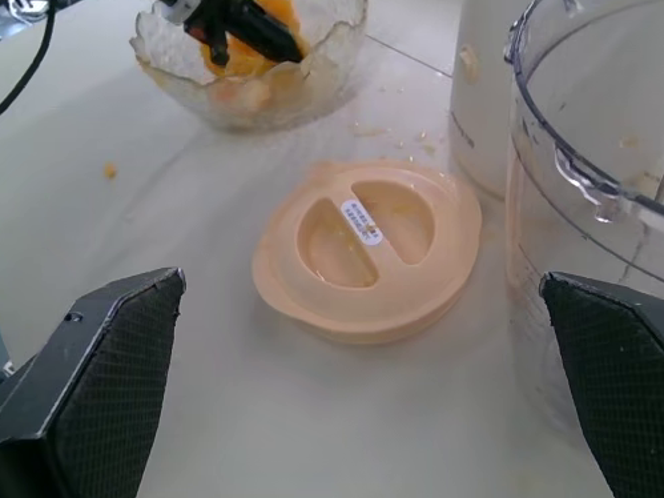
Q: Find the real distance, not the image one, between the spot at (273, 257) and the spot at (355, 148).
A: 4.8 in.
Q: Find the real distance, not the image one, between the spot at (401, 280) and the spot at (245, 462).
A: 4.8 in.
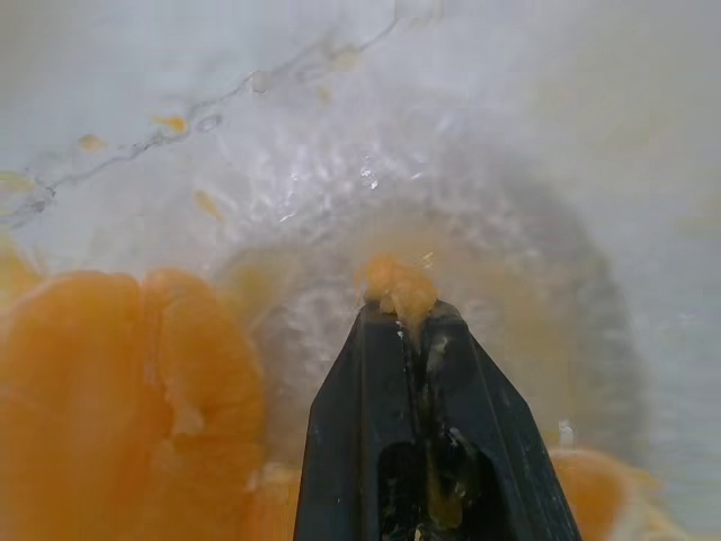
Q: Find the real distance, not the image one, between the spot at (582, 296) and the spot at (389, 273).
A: 2.2 in.
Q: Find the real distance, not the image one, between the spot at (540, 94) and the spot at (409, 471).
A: 4.2 in.
